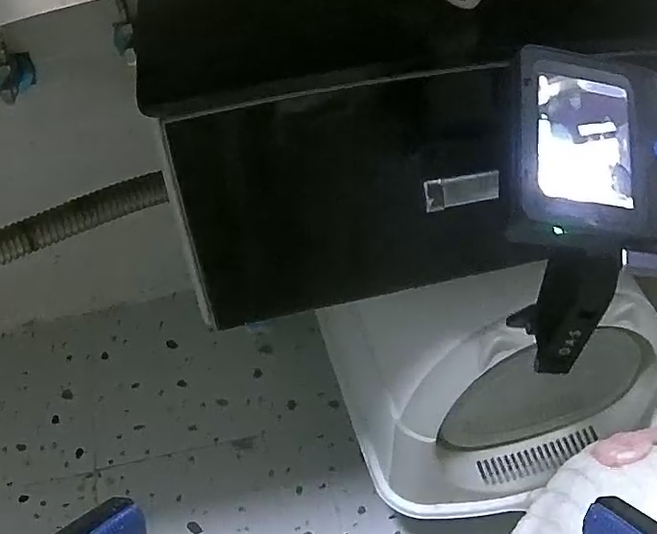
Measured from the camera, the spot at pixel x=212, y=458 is 93.0 cm away.
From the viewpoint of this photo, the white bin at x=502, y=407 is 69.5 cm away.
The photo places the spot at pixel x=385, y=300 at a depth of 72.2 cm.
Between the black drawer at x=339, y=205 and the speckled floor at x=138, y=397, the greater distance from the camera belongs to the speckled floor.
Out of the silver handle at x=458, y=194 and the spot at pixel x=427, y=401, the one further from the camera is the spot at pixel x=427, y=401.
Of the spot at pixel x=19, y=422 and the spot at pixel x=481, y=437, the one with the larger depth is the spot at pixel x=19, y=422.
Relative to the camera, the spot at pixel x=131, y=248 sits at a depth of 106.6 cm.
